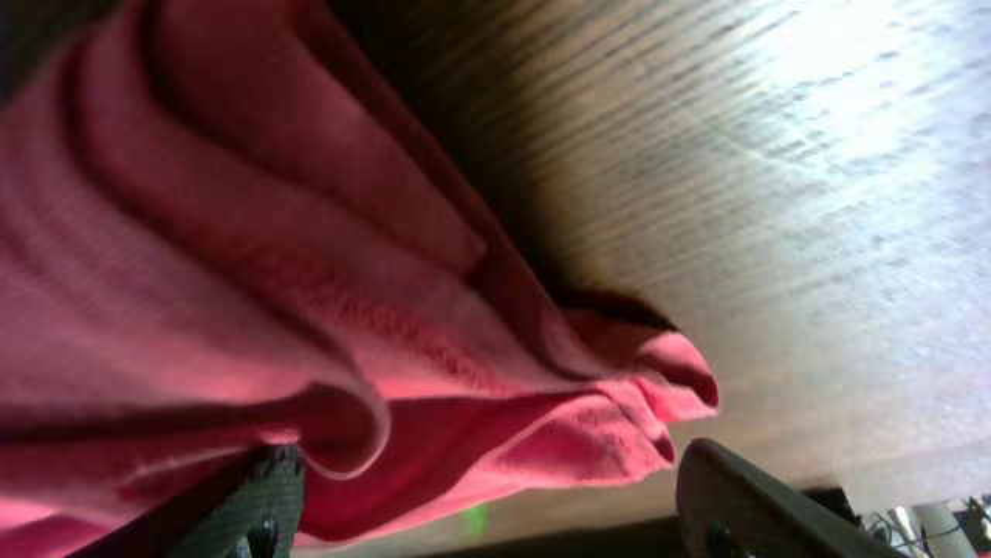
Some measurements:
Please report the distance between the lens and the fabric seen at (270, 287).

0.076 m

Along the gripper frame's vertical axis, how far is the fabric seen at (270, 287) from where the gripper points?

up 0.038 m

Is the fabric seen at (270, 287) right of the gripper or left of it?

left

